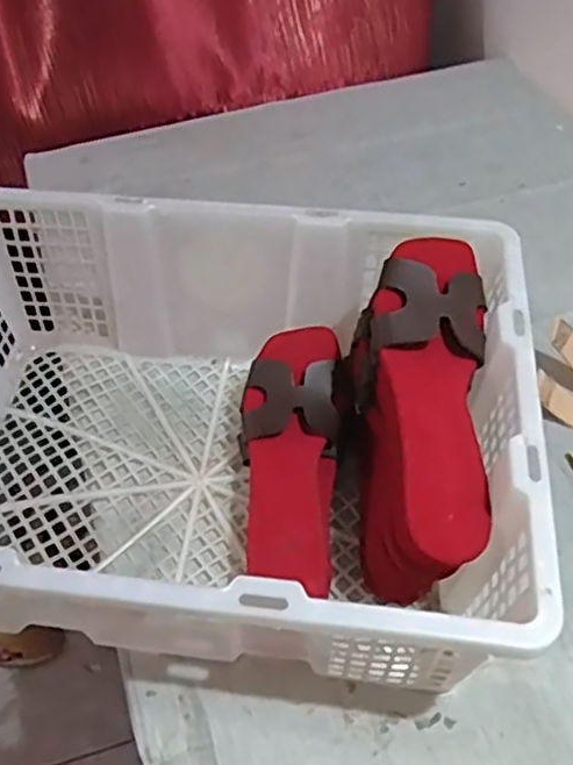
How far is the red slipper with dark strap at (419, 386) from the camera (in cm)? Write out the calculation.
Endpoints: (433, 238), (442, 574)
Physical size ~ 23.6 cm
Apparent size = sqrt((442 - 433)**2 + (574 - 238)**2) = 336 px
Focal length ~ 750 px
Depth = focal length * physical size / apparent size = 750 * 23.6 / 336 = 52.7 cm
